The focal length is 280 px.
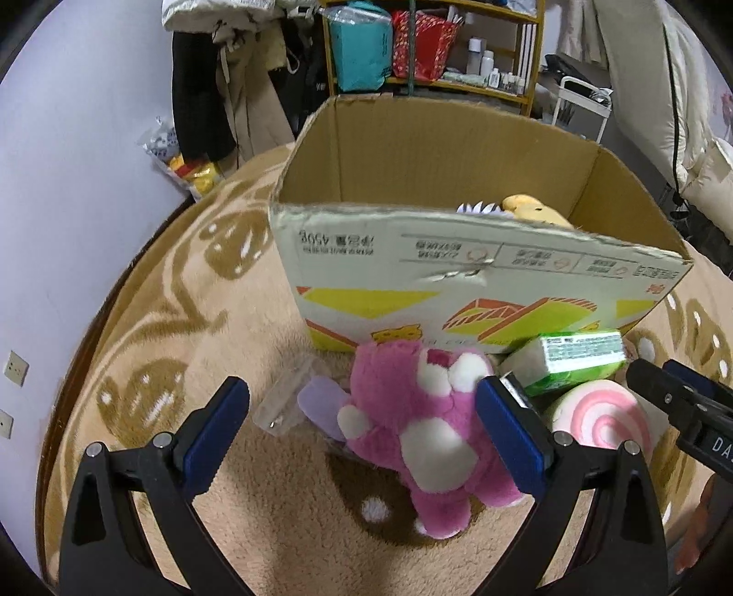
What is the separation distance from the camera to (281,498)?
0.13 meters

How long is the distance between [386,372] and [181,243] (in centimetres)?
29.7

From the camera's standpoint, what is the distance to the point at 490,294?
11.6 centimetres

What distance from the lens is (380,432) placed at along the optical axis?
0.12 metres

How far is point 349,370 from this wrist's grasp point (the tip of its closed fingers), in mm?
47

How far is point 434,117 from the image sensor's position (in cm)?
17.3

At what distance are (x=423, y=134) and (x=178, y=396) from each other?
0.27m

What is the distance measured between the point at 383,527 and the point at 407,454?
56 millimetres

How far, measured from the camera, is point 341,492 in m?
0.13

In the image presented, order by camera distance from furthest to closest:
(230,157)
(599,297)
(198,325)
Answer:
(230,157) → (198,325) → (599,297)

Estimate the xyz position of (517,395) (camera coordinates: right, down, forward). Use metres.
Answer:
(0.075, 0.047, 0.116)

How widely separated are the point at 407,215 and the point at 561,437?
0.278 ft

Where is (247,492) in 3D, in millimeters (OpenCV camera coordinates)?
(-69, 116, 130)

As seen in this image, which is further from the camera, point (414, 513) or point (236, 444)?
point (236, 444)

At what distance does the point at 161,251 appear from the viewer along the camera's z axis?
313 mm

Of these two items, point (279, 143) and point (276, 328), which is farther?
point (279, 143)

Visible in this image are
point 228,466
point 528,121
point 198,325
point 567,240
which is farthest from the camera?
point 198,325

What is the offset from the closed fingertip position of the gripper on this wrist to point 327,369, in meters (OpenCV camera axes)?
(-0.022, 0.010, 0.045)

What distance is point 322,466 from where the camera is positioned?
141 mm

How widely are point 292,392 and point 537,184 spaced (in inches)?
10.26

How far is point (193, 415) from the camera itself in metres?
0.07

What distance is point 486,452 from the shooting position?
0.361 ft

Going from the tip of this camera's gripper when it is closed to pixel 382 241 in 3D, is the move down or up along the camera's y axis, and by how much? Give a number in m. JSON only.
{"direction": "up", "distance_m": 0.054}

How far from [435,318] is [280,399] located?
105 mm

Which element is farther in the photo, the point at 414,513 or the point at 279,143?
the point at 279,143

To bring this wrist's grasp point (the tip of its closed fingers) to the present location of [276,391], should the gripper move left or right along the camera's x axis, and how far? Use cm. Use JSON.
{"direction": "left", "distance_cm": 5.4}

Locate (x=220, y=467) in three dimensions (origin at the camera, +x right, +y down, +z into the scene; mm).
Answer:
(-89, 106, 138)
